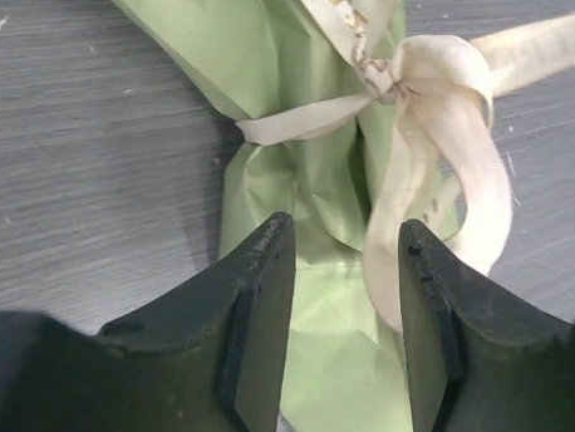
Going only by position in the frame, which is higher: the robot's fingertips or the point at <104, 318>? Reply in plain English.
In the frame, the robot's fingertips appear higher than the point at <104, 318>.
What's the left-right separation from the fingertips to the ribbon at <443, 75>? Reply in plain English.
In the left-right direction, the ribbon at <443, 75> is displaced from the claw by 3.2 cm right.
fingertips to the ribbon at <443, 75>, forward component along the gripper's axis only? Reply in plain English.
The gripper's remaining advance to be level with the ribbon at <443, 75> is 5.1 cm.
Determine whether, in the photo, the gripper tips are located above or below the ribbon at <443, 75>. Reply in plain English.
The gripper tips appear below the ribbon at <443, 75> in the photo.
